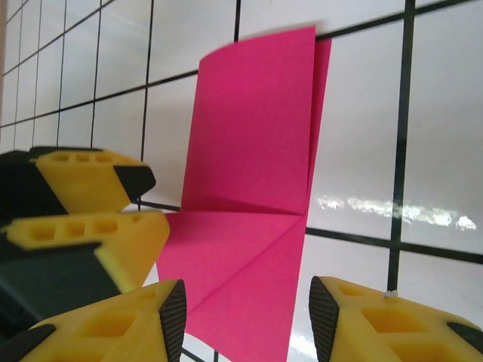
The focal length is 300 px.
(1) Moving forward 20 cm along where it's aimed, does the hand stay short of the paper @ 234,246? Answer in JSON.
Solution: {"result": false}
